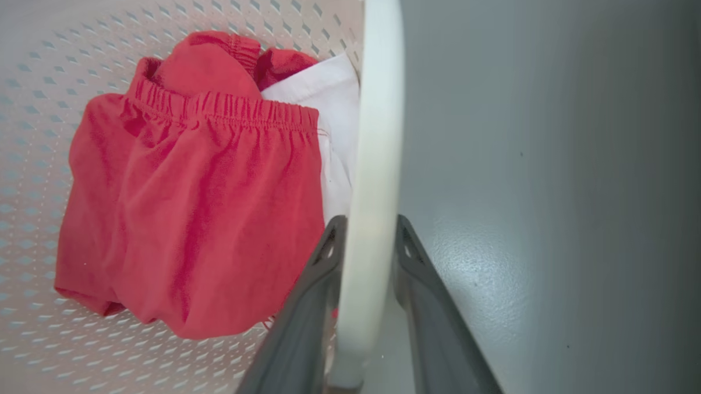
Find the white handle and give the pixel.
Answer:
(372, 166)

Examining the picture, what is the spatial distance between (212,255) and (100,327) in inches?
4.70

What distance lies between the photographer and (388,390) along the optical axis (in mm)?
198

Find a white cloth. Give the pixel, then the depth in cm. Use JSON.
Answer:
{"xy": [329, 102], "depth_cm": 16.9}

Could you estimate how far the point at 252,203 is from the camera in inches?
5.95

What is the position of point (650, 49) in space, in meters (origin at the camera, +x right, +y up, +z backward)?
(0.228, 0.113, -0.199)

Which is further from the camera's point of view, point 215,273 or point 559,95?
point 559,95

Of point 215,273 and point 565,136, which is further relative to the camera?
point 565,136

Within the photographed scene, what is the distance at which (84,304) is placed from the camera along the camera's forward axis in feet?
0.657

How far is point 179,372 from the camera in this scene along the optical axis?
16.8 centimetres

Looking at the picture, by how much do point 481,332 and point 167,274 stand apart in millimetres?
199

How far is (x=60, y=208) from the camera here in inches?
8.77

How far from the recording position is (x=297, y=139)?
162 mm

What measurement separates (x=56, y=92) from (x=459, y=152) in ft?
0.997

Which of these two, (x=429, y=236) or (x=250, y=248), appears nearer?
(x=250, y=248)

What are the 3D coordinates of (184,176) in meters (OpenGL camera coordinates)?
(-0.088, 0.011, -0.155)

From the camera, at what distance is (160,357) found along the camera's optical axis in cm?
17.5

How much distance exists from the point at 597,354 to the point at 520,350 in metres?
0.047

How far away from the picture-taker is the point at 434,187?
0.216 meters
